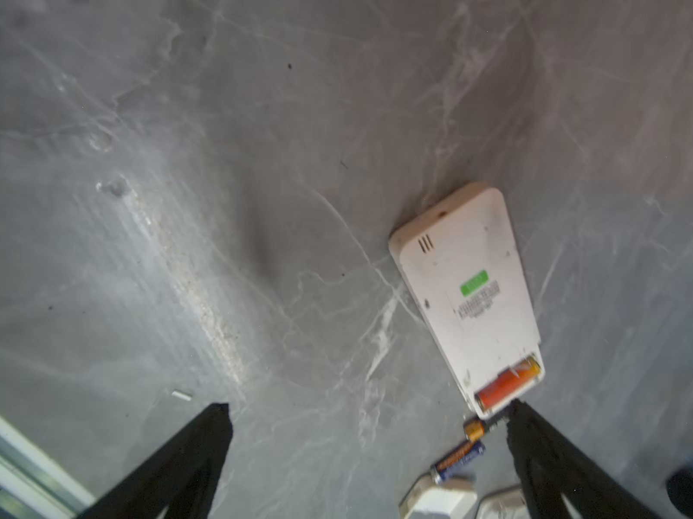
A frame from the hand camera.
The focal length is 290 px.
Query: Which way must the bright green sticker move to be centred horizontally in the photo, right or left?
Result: Left.
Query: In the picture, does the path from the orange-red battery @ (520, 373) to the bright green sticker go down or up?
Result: Up.
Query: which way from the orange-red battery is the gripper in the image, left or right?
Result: Left.
